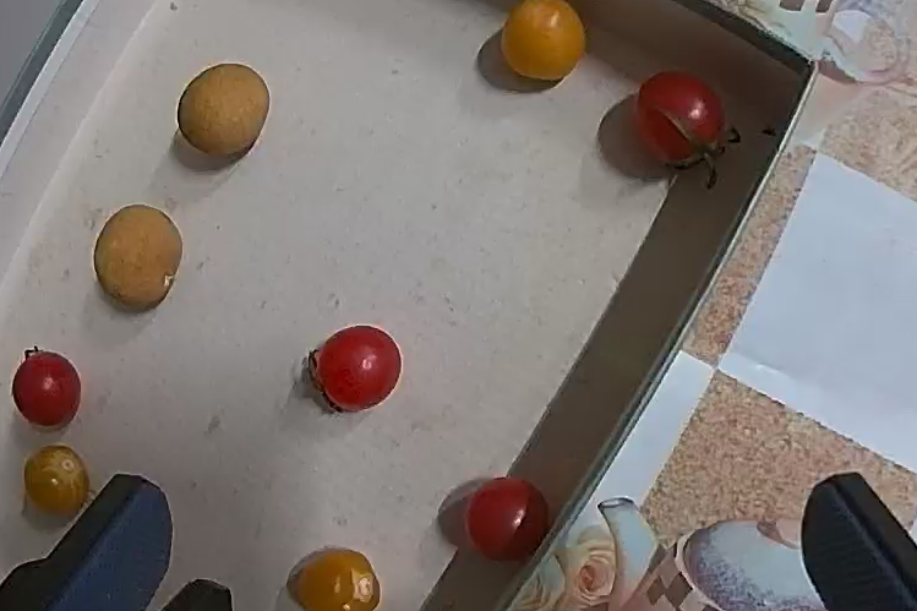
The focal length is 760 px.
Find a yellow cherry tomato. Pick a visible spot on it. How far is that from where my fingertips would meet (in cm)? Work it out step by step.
Where the fingertips would meet: at (490, 475), depth ≈ 12.9 cm
Yellow cherry tomato: at (546, 31), depth ≈ 18.5 cm
Forward = object depth − fingertip depth = 18.5 − 12.9 = 5.6 cm
Right of the fingertips ≈ 1.5 cm
Down from the fingertips ≈ -9.7 cm
Straight-line distance = √(forward² + right² + down²) = √(5.6² + 1.5² + (-9.7)²) = 11.3 cm
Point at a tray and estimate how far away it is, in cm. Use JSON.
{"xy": [443, 202], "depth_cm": 20.2}
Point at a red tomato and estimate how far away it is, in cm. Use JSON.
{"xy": [43, 385], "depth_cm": 20.3}
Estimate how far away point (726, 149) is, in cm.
18.3
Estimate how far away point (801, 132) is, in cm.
18.5
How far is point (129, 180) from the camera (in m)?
0.228
